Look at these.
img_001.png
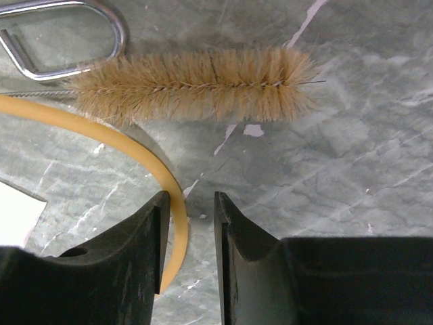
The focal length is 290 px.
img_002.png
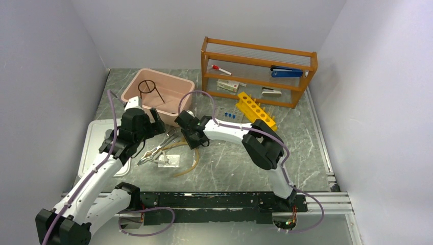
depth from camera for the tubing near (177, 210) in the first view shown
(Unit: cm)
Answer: ~15.4 cm.
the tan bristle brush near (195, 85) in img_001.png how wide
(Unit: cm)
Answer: ~2.9 cm.
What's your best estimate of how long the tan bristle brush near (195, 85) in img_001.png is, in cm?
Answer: ~10.7 cm.
